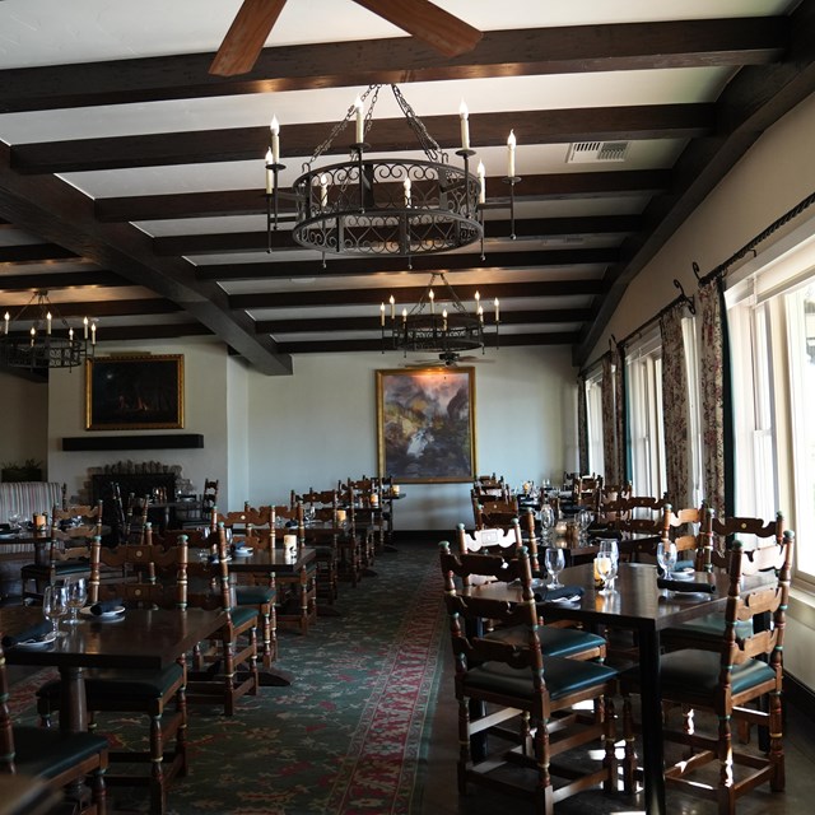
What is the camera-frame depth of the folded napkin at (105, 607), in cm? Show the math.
Edge pixels: (90, 610), (123, 606)
Physical size across the view ≈ 14.3 cm
Size in the image = √((123 - 90)² + (610 - 606)²) = 33 px
Focal length ≈ 840 px
Depth = focal length × physical size / size in the image = 840 × 14.3 / 33 = 364.0 cm
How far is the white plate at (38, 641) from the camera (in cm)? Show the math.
Edge pixels: (16, 647), (54, 635)
Physical size across the view ≈ 15.1 cm
Size in the image = √((54 - 16)² + (647 - 635)²) = 40 px
Depth = focal length × physical size / size in the image = 840 × 15.1 / 40 = 317.1 cm
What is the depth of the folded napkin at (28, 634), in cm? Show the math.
Edge pixels: (3, 645), (51, 626)
Physical size across the view ≈ 20.3 cm
Size in the image = √((51 - 3)² + (645 - 626)²) = 52 px
Depth = focal length × physical size / size in the image = 840 × 20.3 / 52 = 327.9 cm
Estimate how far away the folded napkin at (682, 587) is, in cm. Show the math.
Edge pixels: (657, 584), (715, 589)
Physical size across the view ≈ 25.0 cm
Size in the image = √((715 - 657)² + (589 - 584)²) = 58 px
Depth = focal length × physical size / size in the image = 840 × 25.0 / 58 = 362.1 cm
